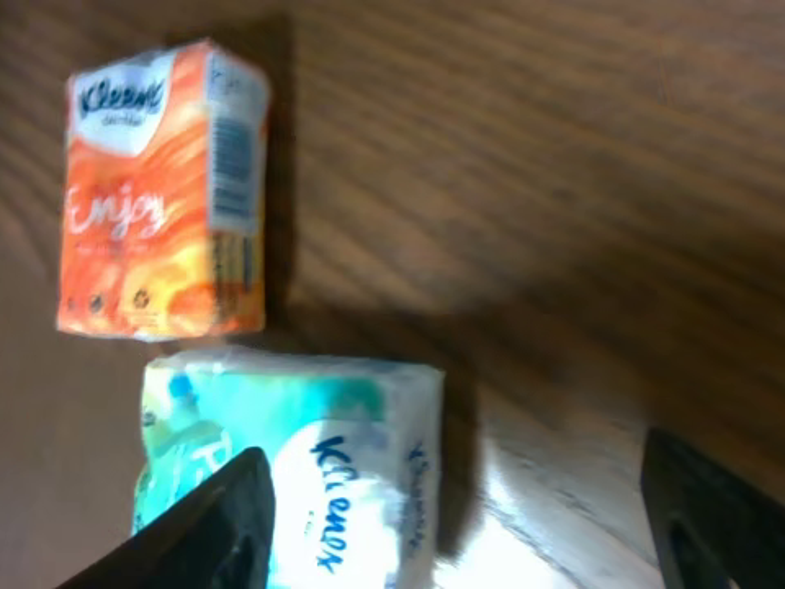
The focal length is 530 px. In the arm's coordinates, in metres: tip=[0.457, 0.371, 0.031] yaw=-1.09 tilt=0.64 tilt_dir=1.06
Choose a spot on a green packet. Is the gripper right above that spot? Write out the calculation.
Green packet: pixel (337, 414)
Where the gripper would land: (496, 452)
Error right in the image ≈ -0.024 m
Error up in the image ≈ 0.011 m
Image right, in the arm's axes = (cos(yaw), sin(yaw)) = (cos(-1.09), sin(-1.09)) = (0.462, -0.887)
Image up, in the arm's axes = (-sin(yaw), cos(yaw)) = (0.887, 0.462)
Move = error right × image right + error up × image up = -0.024 × (0.462, -0.887) + 0.011 × (0.887, 0.462) = (-0.001, 0.026) m
Goal = tip + move = (0.457, 0.371) + (-0.001, 0.026) = (0.456, 0.397) m
Distance to move = √((-0.001)² + 0.026²) = 0.026 m
Lined up (within 0.02 m)? 0.026 ≥ 0.02, so no
